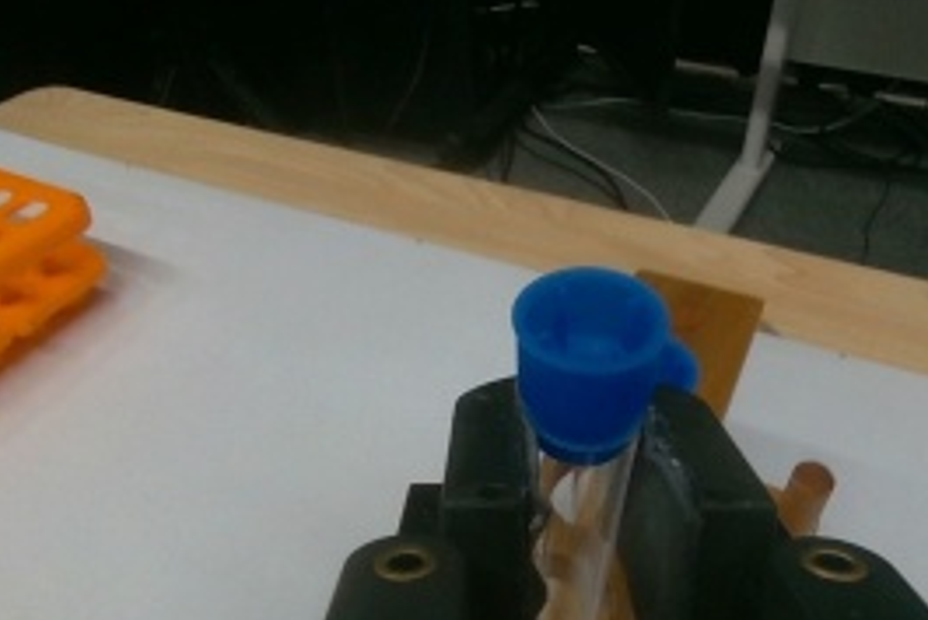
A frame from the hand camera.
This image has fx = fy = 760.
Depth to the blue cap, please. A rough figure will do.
about 8 cm

